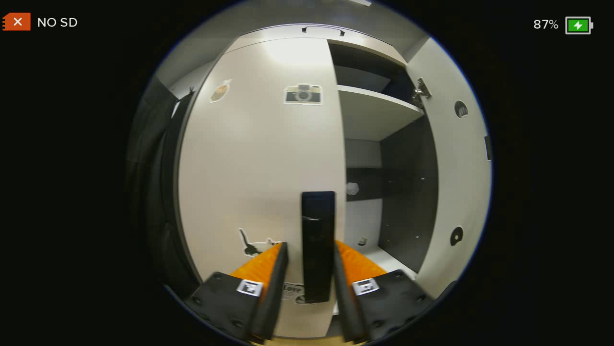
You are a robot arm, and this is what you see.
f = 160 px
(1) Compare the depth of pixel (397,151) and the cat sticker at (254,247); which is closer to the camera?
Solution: The cat sticker at (254,247) is nearer.
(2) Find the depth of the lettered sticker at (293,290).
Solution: 136 millimetres.
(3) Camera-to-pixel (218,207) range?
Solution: Depth: 145 millimetres.
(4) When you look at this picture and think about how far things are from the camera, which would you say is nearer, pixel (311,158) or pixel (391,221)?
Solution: Pixel (311,158), by the look of it.
